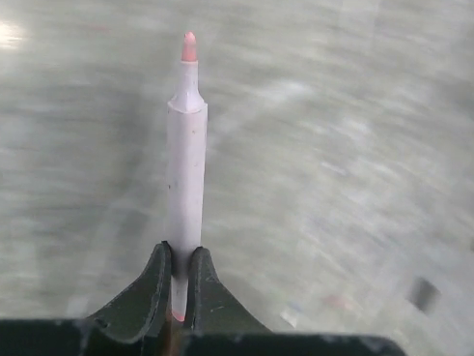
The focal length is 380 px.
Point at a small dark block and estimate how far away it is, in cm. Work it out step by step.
Pixel: (421, 292)
Edges: (416, 307), (430, 282)
Apparent span = √((430 − 416)² + (307 − 282)²) = 29 px
Real span ≈ 3.3 cm
Distance from the camera = focal length × real span ÷ apparent span = 380 × 3.3 ÷ 29 = 43.2 cm
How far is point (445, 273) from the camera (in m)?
0.430
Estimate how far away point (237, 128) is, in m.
0.257
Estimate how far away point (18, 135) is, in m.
0.200
